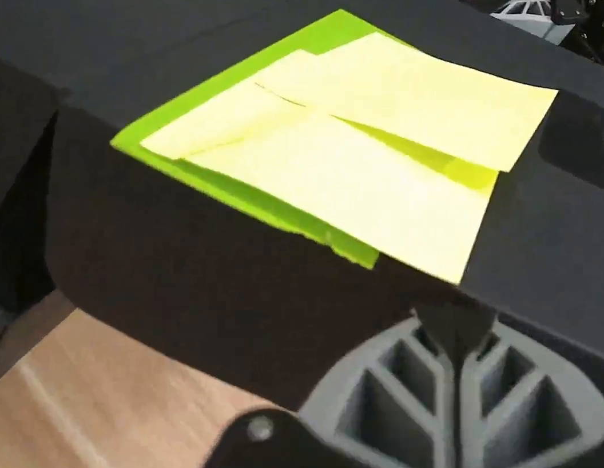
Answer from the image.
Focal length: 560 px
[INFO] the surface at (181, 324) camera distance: 16 cm
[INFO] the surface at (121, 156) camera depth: 14 cm
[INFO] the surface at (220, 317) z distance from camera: 15 cm
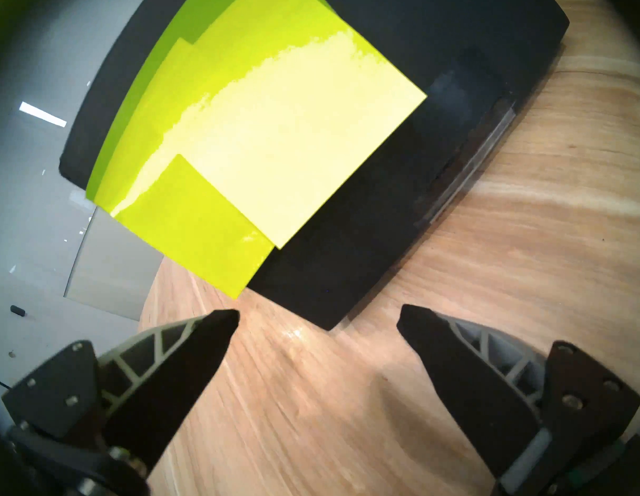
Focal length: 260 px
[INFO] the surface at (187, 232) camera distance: 10 cm
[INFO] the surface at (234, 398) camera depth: 20 cm
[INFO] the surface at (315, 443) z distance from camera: 13 cm
